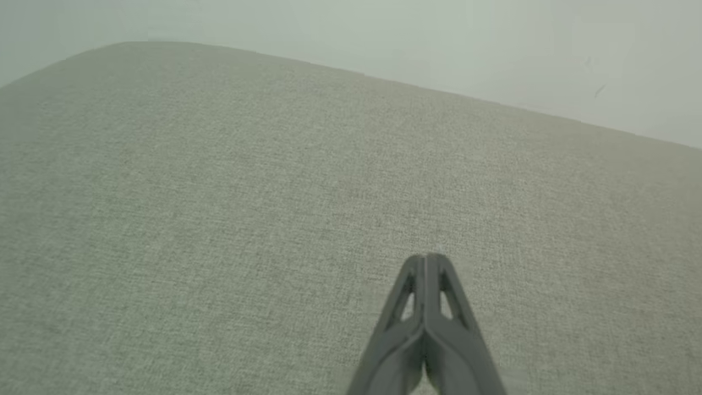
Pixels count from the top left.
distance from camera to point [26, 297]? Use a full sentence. Point [26, 297] appears at a camera distance of 18.9 centimetres.
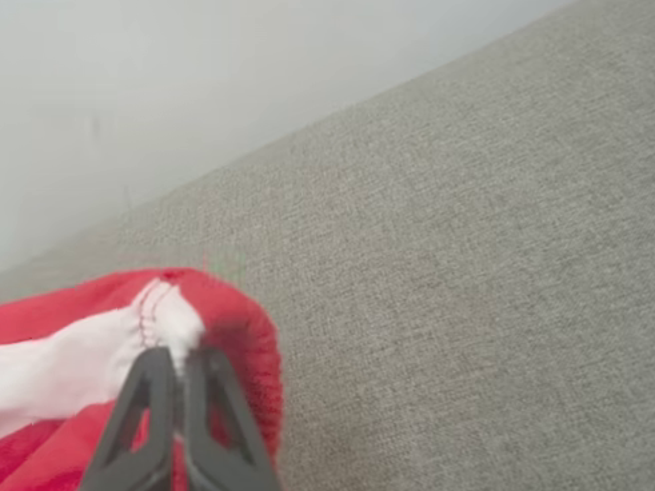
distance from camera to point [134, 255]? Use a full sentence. Point [134, 255] appears at a camera distance of 30.0 centimetres.
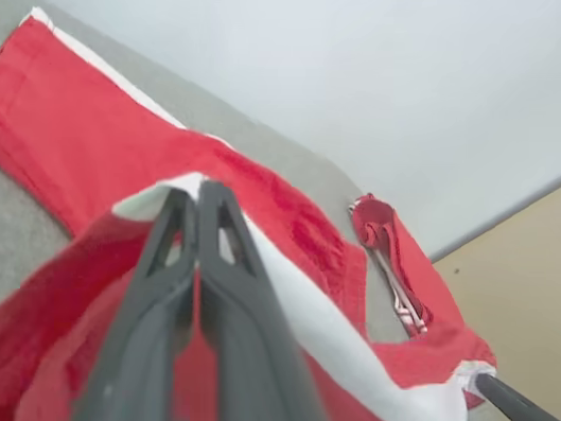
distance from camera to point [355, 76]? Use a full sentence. Point [355, 76] appears at a camera distance of 83.6 centimetres.
